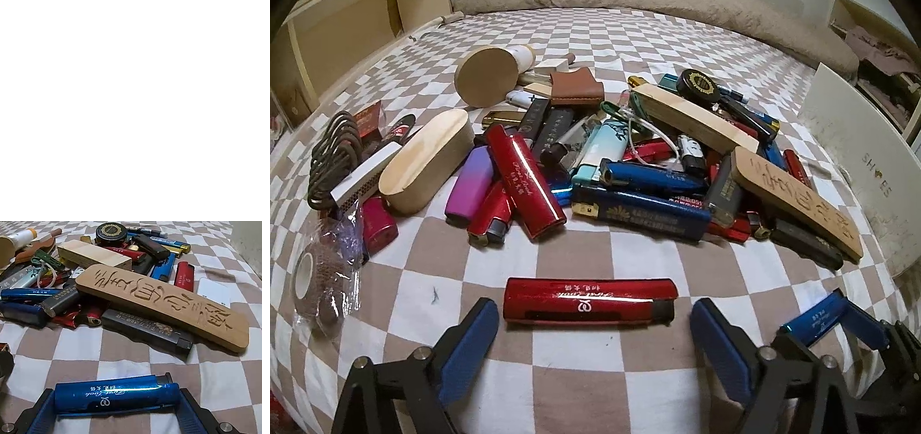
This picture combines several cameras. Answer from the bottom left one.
measured depth of the wooden block at 95,255 = 8.0 inches
the checked bedspread at 245,385 to the spot at pixel 121,371 straight line = 3.7 inches
farther from viewpoint the carved wooden plaque at 161,304 vs the blue lighter at 115,395 = The carved wooden plaque
the spot at pixel 107,294 behind the spot at pixel 233,414 (depth) = 2.3 inches
further back: the spot at pixel 189,273 or the checked bedspread at 245,385 = The spot at pixel 189,273
the spot at pixel 61,322 to the spot at pixel 121,371 depth separation = 1.4 inches
